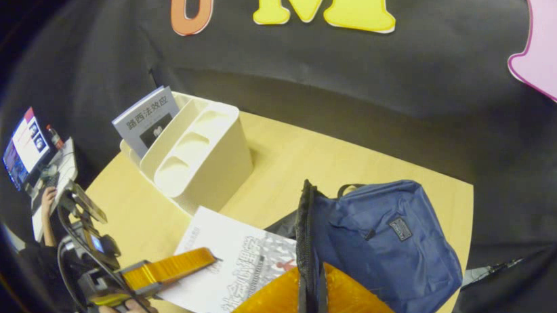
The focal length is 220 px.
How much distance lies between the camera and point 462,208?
38.6cm

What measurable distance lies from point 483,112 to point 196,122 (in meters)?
0.610

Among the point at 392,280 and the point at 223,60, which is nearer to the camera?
the point at 392,280

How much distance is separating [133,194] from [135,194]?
1.0 centimetres

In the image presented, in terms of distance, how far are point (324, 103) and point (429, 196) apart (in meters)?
0.368

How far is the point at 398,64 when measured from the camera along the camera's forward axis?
0.369 metres

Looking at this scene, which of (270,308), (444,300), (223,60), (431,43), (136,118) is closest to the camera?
(270,308)

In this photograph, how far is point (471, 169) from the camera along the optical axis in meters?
0.390

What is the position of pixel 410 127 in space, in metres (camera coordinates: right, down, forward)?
(0.295, -0.087, 0.442)

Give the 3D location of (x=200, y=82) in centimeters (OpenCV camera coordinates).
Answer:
(-29.3, -31.6, 75.2)

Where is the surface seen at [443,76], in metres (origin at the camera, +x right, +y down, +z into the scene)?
(0.305, -0.193, 0.321)

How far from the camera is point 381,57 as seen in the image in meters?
0.383

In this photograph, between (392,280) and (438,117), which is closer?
(392,280)

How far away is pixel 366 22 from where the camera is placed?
0.348 m

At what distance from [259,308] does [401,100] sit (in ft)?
1.596

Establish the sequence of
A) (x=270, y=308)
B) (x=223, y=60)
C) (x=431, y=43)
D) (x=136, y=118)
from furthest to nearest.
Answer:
(x=223, y=60) > (x=136, y=118) > (x=431, y=43) > (x=270, y=308)

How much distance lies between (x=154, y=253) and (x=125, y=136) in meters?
0.335

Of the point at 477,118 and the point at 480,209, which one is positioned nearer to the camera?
the point at 477,118

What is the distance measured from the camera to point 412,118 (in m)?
0.426

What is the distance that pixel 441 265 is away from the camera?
26.3 centimetres

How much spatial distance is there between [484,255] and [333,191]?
1.786ft

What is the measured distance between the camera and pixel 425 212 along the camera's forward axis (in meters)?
0.324

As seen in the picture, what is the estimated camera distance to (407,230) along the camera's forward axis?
0.324 meters
